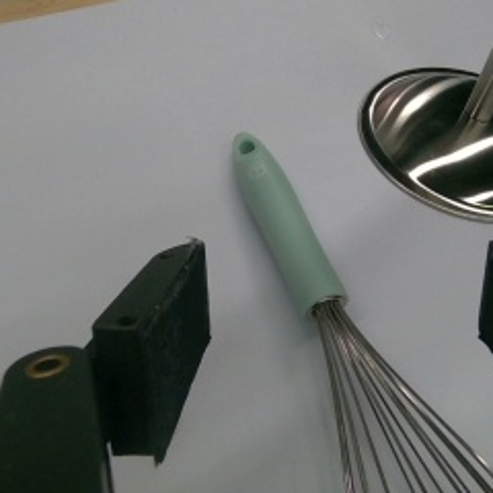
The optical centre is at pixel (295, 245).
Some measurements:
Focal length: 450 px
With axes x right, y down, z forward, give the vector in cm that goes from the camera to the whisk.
(4.4, 8.4, 17.9)

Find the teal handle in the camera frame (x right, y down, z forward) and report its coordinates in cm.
(0.8, 1.6, 19.2)

